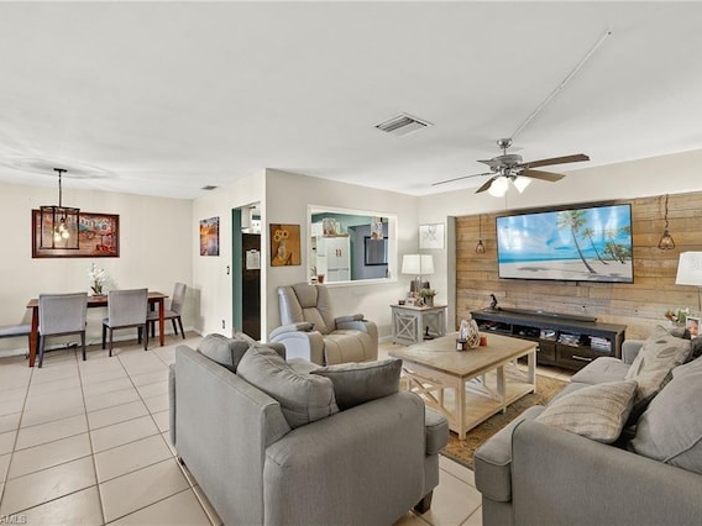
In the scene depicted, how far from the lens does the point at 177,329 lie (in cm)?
619

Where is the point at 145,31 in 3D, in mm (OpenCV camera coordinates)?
(-974, -1103, 1713)

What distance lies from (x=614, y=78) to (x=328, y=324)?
11.5 ft

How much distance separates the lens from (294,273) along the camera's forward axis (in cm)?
448

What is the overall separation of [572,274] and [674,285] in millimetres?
947

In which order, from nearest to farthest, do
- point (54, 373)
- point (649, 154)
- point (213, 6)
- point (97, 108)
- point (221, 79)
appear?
point (213, 6), point (221, 79), point (97, 108), point (649, 154), point (54, 373)

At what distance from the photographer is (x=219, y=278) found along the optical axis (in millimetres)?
5434

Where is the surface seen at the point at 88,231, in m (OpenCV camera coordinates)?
(-3.99, -0.48, 5.53)

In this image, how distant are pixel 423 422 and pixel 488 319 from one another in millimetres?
3187

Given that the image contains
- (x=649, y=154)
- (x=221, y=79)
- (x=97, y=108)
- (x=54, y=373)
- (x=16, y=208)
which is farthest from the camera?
(x=16, y=208)

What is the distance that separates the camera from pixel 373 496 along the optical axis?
4.92ft

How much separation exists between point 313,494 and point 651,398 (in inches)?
58.0

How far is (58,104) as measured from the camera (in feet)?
8.26

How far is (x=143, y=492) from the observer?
205 centimetres

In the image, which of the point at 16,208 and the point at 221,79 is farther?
the point at 16,208

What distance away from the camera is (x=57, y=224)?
5216 millimetres

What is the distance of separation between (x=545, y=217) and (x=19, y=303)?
7241 mm

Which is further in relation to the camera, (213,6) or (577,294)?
(577,294)

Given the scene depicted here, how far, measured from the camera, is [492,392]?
3.00 m

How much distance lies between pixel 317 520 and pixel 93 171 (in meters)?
4.70

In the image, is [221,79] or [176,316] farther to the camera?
[176,316]

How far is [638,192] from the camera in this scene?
146 inches

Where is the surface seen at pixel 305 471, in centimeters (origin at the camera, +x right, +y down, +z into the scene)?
(-16, 76, 129)
